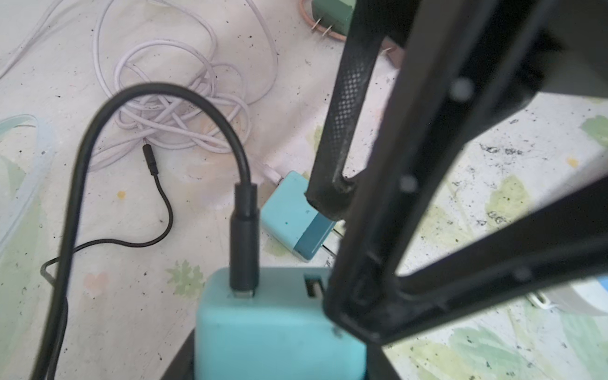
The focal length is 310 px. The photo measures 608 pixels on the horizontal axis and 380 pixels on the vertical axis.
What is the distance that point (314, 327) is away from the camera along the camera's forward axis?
0.236ft

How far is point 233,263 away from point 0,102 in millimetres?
316

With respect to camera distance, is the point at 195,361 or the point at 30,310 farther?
the point at 30,310

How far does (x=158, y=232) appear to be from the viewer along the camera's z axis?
0.224 metres

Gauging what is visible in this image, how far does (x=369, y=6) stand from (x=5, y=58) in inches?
13.69

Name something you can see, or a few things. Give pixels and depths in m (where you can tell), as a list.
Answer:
- green plug [333, 3]: 0.263 m
- black cable [78, 190]

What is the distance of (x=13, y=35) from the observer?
27.3cm

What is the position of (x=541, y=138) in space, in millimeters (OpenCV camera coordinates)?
(188, -40, 261)

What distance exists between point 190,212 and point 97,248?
6.9 cm

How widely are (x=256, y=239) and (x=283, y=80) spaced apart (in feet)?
0.710

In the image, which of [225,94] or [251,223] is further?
[225,94]

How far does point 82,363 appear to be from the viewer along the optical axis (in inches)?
7.73

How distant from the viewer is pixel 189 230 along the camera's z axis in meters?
0.225

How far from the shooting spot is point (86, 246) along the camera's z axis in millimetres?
218

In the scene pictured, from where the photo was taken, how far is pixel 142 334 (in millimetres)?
203

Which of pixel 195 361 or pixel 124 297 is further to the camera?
pixel 124 297

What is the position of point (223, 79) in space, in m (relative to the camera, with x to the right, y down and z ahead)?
(-0.072, -0.092, 0.267)

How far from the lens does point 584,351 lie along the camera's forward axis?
0.215 metres
